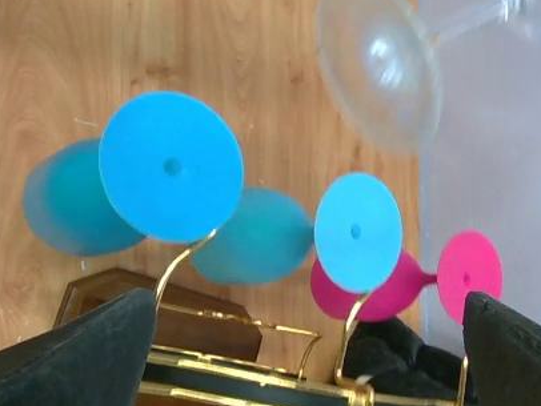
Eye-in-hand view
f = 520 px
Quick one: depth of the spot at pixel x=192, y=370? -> 27.2 cm
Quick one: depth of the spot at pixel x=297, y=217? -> 38.3 cm
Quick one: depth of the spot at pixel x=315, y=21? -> 68.8 cm
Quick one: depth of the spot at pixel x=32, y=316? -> 46.5 cm
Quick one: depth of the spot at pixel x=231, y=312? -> 57.6 cm
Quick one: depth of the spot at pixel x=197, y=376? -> 27.1 cm
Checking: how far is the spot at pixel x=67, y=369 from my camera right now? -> 10.3 cm
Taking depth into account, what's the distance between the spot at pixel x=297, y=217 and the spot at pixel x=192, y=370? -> 14.9 cm
